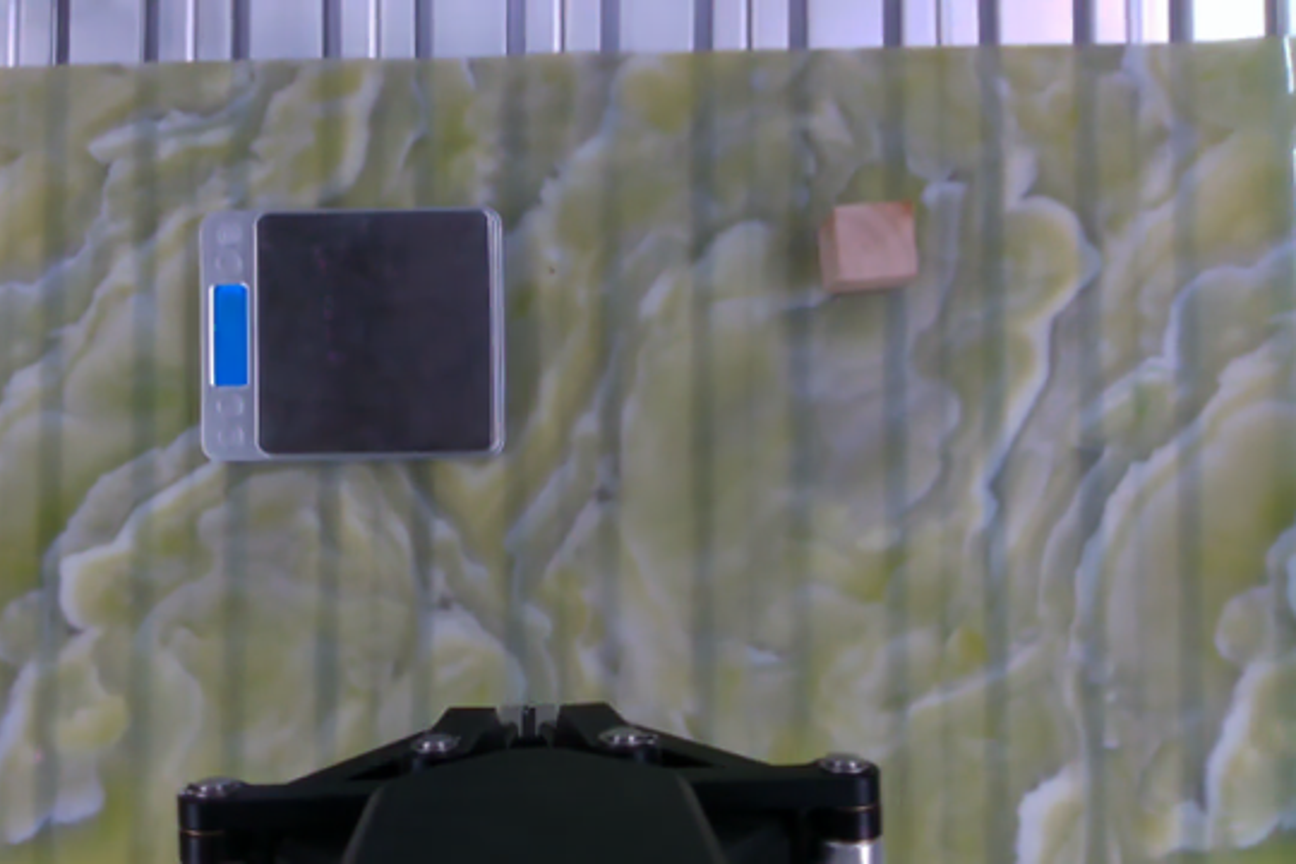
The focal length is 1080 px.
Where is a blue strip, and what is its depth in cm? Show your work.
Location: (231, 296)
Opposite edges: (230, 286), (230, 385)
Size in the image = 385 - 286 = 99 px
Actual size ≈ 4.2 cm
Depth = focal length · actual size / size in the image = 1080 · 4.2 / 99 = 45.8 cm
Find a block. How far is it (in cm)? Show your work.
Location: (867, 238)
Opposite edges: (822, 251), (915, 243)
Size in the image = √((915 - 822)² + (251 - 243)²) = 93 px
Actual size ≈ 3.6 cm
Depth = focal length · actual size / size in the image = 1080 · 3.6 / 93 = 41.8 cm
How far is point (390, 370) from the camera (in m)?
0.45
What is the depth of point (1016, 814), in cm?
45.3
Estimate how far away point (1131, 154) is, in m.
0.46
